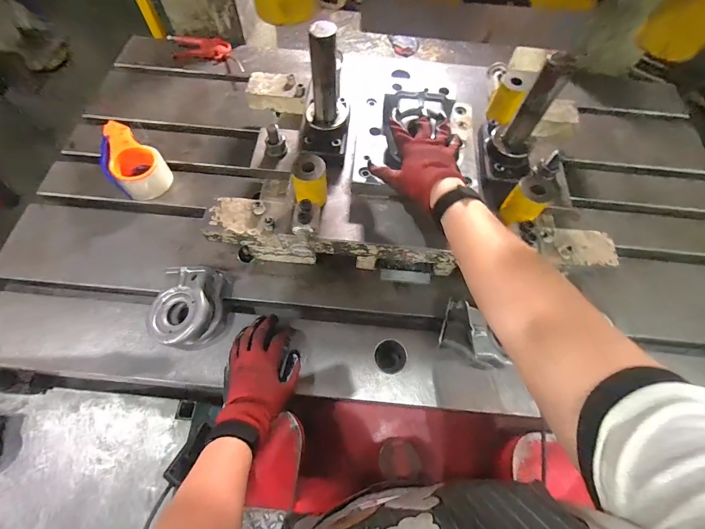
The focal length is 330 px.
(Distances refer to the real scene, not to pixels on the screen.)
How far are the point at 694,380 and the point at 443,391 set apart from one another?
0.45m

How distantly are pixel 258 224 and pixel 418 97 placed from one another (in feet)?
1.11

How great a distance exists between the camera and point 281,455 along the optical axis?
430 mm

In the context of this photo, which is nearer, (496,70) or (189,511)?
(189,511)

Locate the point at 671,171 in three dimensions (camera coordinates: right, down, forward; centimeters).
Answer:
(66.8, -19.4, 68.8)

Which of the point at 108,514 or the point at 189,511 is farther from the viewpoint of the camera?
the point at 108,514

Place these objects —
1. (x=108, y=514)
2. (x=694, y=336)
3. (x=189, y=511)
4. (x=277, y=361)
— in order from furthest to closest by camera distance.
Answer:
(x=108, y=514)
(x=694, y=336)
(x=277, y=361)
(x=189, y=511)

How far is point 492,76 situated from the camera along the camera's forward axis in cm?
65.8

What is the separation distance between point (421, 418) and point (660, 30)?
53.5 centimetres

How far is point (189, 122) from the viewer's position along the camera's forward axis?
72.2 cm

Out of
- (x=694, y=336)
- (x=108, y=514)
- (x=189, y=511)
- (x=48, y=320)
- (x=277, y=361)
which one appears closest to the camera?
(x=189, y=511)

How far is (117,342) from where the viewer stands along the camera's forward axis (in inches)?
20.90

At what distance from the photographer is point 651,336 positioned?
59.1cm

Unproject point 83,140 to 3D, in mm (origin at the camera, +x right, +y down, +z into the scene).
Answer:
(-599, -277, 732)

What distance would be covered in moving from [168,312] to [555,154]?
2.275ft

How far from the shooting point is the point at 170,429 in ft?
2.65

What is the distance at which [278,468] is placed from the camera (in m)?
0.42

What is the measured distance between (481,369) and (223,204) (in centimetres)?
49.2

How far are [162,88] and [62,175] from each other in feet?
1.00

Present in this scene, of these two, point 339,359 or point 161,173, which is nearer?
point 339,359

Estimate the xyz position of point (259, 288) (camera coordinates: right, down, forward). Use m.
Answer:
(-0.165, 0.042, 0.583)

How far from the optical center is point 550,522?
0.21 m

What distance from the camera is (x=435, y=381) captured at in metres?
0.52
